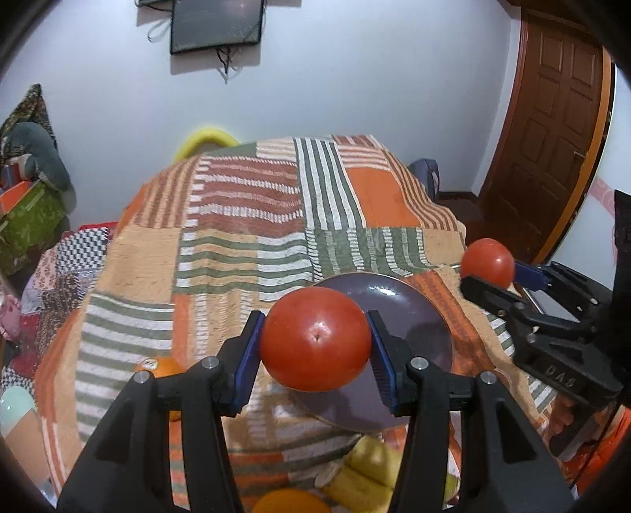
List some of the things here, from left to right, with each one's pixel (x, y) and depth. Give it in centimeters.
orange fruit: [161, 367]; 17.6 cm
yellow ring: [202, 136]; 95.0 cm
dark gray plate: [357, 406]; 19.8 cm

